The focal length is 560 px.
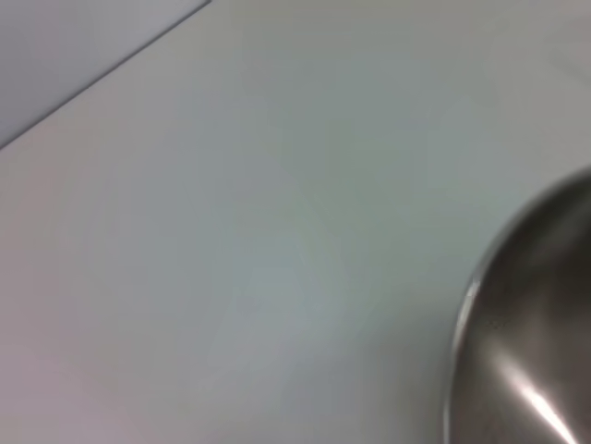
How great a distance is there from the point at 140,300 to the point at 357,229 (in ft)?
0.395

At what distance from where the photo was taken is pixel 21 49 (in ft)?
0.989

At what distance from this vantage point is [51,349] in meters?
0.284

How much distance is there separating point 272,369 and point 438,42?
227 mm

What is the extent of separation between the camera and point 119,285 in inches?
11.70

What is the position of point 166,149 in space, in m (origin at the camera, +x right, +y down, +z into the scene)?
(-0.072, -0.044, 0.332)

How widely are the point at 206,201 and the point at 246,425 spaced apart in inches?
4.78

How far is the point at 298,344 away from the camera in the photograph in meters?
0.280

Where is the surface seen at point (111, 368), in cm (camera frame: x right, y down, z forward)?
(-8.7, 7.1, 27.9)

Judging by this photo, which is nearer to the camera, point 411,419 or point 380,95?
point 411,419

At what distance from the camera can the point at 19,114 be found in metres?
0.330

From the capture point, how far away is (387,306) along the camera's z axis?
28.6cm

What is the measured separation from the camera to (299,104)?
1.121 ft

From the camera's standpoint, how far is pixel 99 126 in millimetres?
340

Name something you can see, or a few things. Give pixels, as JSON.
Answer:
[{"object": "bowl", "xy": [536, 324]}]

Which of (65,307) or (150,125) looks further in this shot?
(150,125)

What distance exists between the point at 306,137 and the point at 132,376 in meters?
0.162
